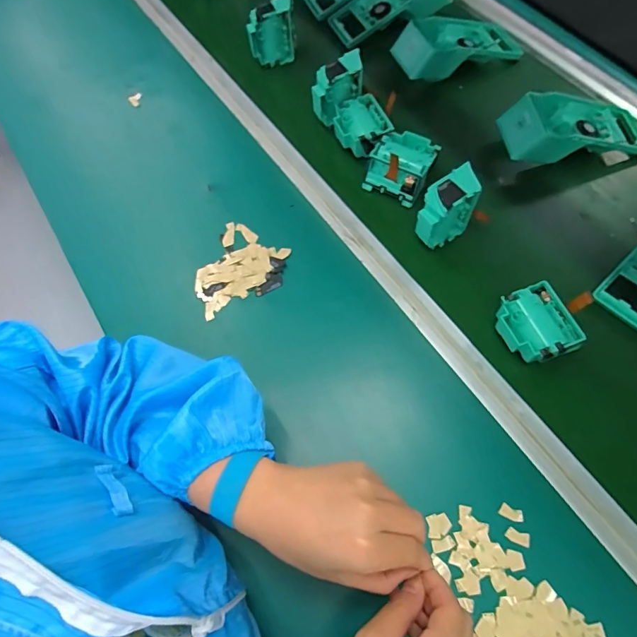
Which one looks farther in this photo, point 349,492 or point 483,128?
point 483,128

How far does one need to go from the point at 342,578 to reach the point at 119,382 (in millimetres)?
226

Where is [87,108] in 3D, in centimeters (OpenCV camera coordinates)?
(-36.9, -33.3, 69.8)

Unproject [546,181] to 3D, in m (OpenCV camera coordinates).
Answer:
(0.299, -0.177, 0.566)

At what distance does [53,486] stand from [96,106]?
652mm

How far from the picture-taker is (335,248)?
1.706ft

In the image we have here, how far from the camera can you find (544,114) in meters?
0.579

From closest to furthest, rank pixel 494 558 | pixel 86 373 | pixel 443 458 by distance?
pixel 86 373, pixel 494 558, pixel 443 458

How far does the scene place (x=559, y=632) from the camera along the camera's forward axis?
0.335m

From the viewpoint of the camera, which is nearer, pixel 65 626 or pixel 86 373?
pixel 65 626

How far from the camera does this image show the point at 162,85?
0.681 meters

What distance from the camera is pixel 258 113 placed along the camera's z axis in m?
0.640

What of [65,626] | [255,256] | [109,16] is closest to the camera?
[65,626]

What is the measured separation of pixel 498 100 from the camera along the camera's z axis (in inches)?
25.81

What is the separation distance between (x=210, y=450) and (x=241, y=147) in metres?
0.447

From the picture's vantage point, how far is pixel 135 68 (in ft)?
2.357

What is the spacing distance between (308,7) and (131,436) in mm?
769

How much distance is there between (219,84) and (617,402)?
2.291ft

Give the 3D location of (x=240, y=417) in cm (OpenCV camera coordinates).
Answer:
(-6.4, 8.2, 33.9)

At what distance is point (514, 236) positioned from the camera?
0.534 m

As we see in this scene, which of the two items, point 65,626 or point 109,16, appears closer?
point 65,626

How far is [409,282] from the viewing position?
0.499 m

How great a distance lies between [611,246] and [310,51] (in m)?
0.543
